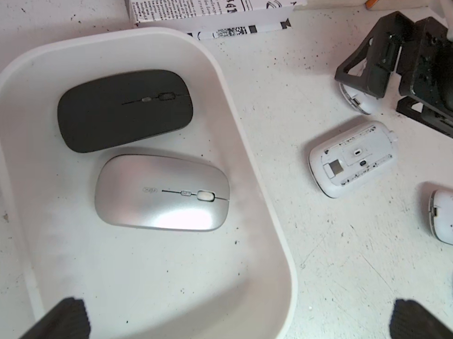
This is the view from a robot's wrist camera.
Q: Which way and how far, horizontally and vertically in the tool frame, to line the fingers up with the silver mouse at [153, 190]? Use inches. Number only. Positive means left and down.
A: [3.1, 2.3]
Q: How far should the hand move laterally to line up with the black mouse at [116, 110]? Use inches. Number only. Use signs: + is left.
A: 4.5
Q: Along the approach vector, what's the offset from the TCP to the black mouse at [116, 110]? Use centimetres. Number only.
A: 18.7
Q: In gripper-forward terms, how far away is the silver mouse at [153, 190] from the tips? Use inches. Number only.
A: 5.8
